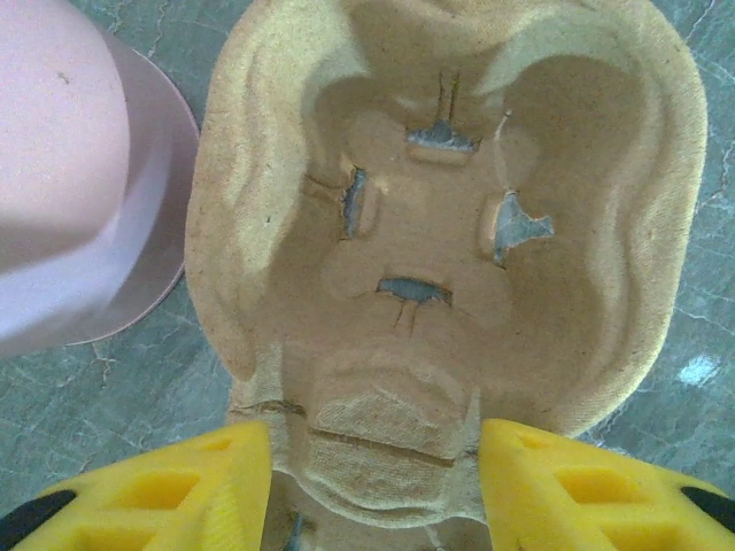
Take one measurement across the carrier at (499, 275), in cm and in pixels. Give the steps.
Real size ~ 9.9 cm
Edge pixels: (186, 275), (679, 275)
Size in the image = 679 - 186 = 493 px
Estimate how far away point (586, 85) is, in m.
0.094
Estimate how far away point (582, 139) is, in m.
0.101
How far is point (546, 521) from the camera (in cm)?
6.1
